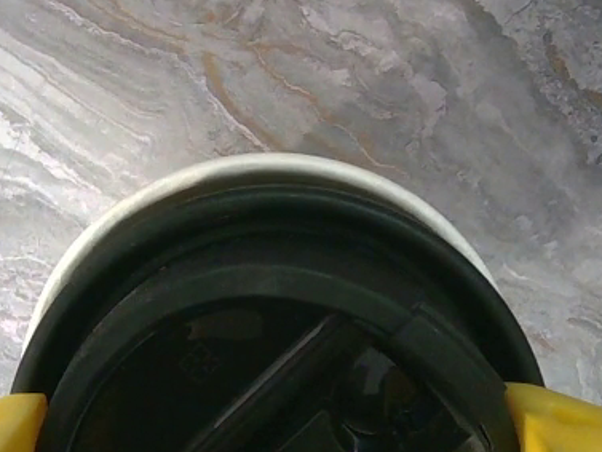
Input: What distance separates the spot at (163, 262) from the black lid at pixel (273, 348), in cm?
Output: 2.1cm
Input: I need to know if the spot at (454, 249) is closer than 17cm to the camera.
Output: yes
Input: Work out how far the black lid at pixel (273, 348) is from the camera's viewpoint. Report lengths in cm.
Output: 8.6cm
